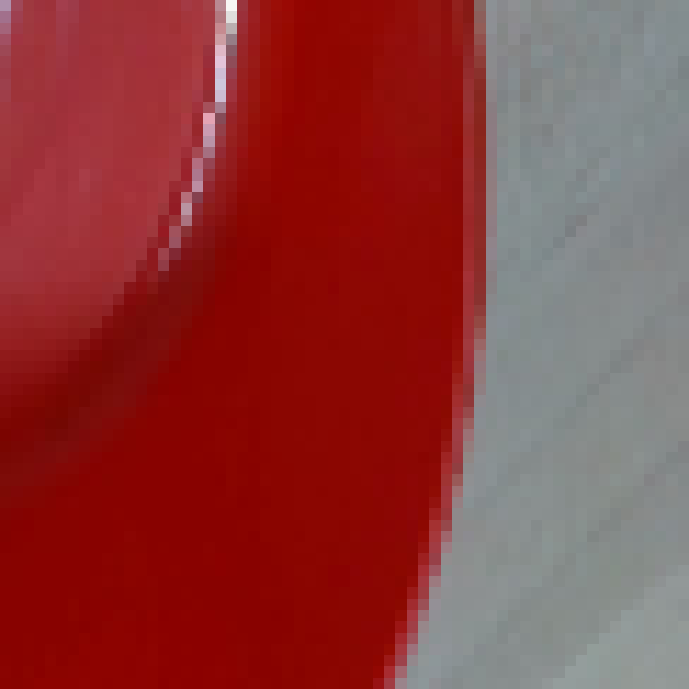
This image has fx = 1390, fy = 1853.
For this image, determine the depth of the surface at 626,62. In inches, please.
around 5.4 inches

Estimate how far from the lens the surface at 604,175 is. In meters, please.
around 0.140 meters

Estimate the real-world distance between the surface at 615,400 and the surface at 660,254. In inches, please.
around 0.5 inches

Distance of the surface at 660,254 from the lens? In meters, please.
around 0.144 meters

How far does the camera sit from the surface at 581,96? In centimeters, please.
around 13.7 centimeters

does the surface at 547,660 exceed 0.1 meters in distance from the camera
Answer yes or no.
yes

